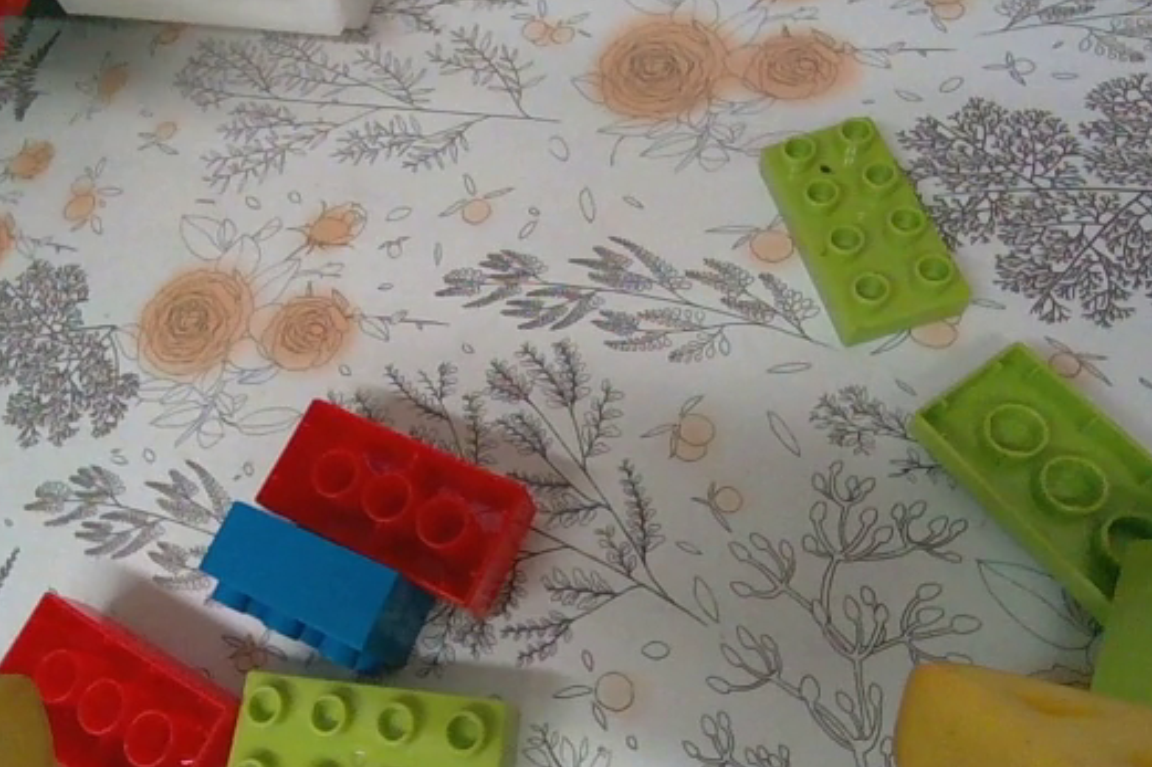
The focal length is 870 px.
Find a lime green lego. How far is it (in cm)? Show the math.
Position in the image: (885, 275)
Endpoints: (804, 259), (921, 203)
Size in pixels = sqrt((921 - 804)^2 + (259 - 203)^2) = 130 px
True size: about 3.3 cm
Distance = focal length * true size / size in pixels = 870 * 3.3 / 130 = 22.1 cm
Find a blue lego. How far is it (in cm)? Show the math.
Position in the image: (319, 595)
Endpoints: (215, 541), (414, 641)
Size in pixels = sqrt((414 - 215)^2 + (641 - 541)^2) = 223 px
True size: about 5.4 cm
Distance = focal length * true size / size in pixels = 870 * 5.4 / 223 = 21.1 cm
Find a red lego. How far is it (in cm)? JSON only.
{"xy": [142, 728], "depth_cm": 20.6}
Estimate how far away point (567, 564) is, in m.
0.219
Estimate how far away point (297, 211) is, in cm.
29.1
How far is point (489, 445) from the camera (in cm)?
23.9
